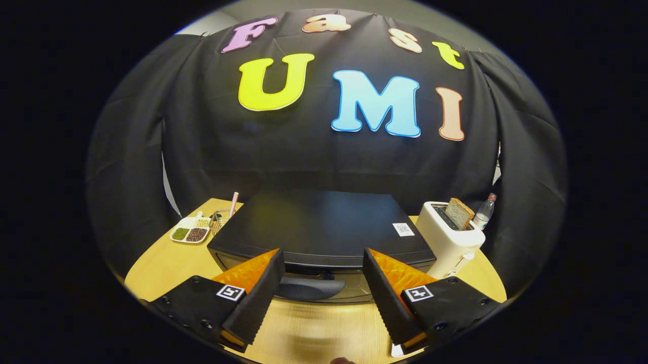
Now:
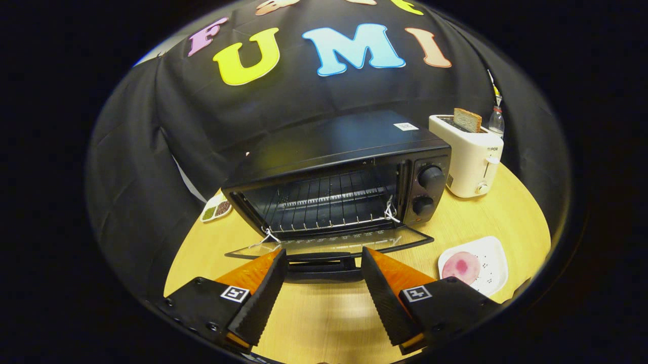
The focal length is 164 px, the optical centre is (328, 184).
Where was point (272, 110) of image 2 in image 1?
[273, 151]
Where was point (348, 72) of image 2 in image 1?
[361, 132]
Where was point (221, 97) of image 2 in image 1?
[230, 116]
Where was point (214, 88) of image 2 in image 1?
[227, 102]
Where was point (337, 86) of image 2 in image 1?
[345, 145]
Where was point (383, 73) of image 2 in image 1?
[394, 141]
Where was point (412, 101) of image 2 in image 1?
[410, 176]
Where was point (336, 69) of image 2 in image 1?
[351, 126]
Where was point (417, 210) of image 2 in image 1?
hidden
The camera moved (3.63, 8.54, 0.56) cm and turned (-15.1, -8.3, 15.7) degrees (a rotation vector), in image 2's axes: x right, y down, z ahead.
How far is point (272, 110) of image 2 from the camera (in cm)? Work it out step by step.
Same point in image 1: (273, 151)
Lens distortion: too large to triangulate
Estimated depth ≈ 50.8 cm
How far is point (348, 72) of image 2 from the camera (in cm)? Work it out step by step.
Same point in image 1: (361, 132)
Lens distortion: too large to triangulate
Estimated depth ≈ 42.3 cm
